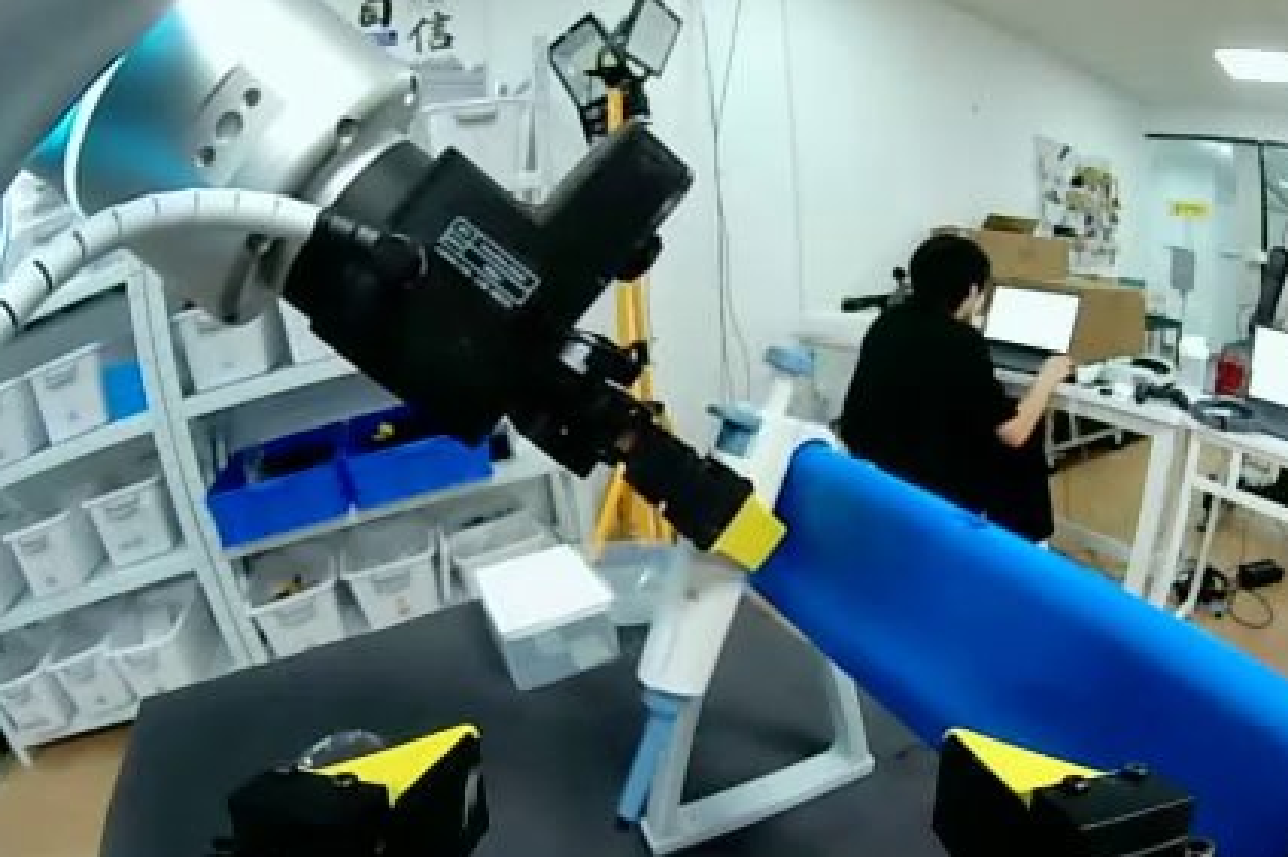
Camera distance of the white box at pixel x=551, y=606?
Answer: About 53.7 cm.
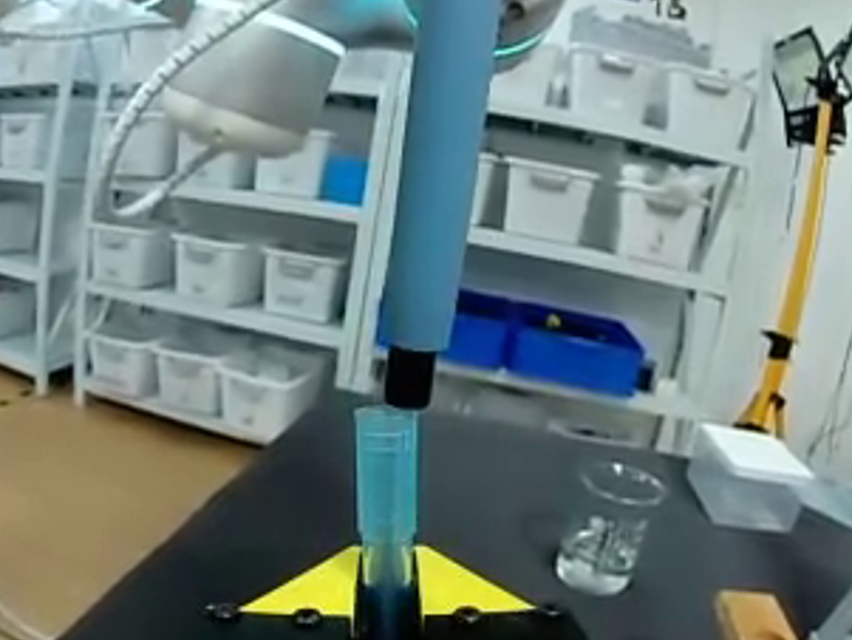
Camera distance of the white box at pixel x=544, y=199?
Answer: About 176.6 cm.
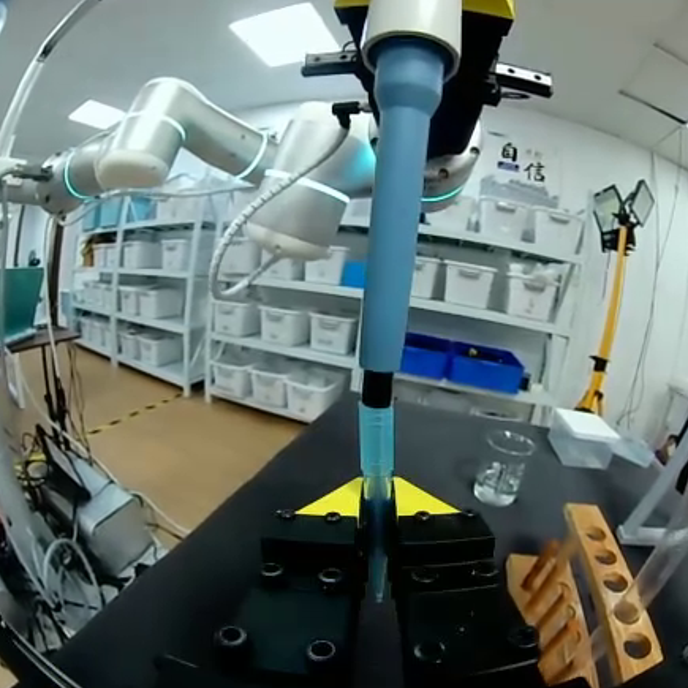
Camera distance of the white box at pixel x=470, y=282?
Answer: About 174.9 cm.
